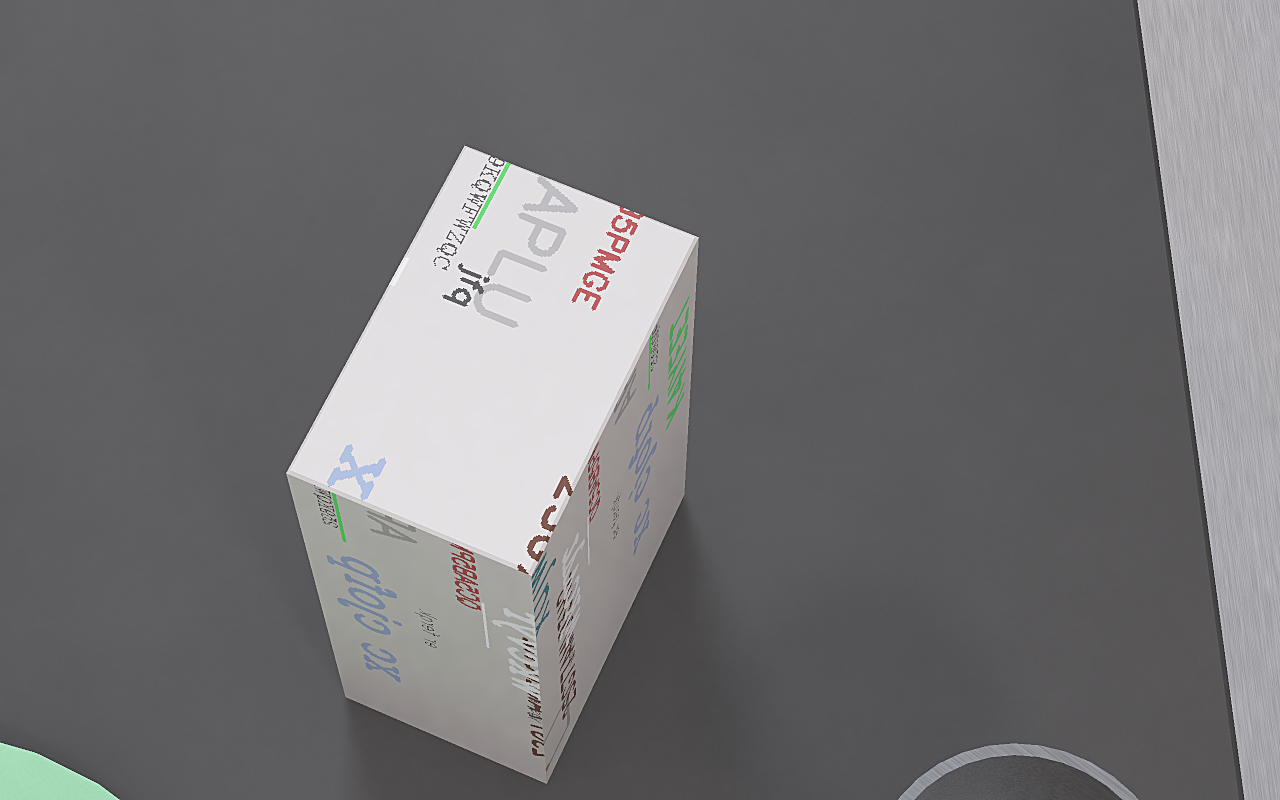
**Which is at a greater distance from the camera, the spot at (318, 387) or the box seen at (501, 460)?**
The spot at (318, 387)

**ok so the spot at (294, 541) and the spot at (1239, 314), which one is further away from the camera in this shot**
The spot at (1239, 314)

**Is the spot at (465, 617) less than 49 centimeters out from the lens?**
No

**depth of the spot at (383, 392)
I need it in centimetres.**
65.5 centimeters

**Along the viewing direction, how far away is the spot at (627, 548), in centimetres?**
75.4 centimeters

**Let me know the depth of the spot at (120, 460). I need it in centimetres.**
82.0 centimeters

**Measure how far the box seen at (501, 460) and the spot at (627, 548) are from each other. I need it in centimetres.**
11.3 centimeters

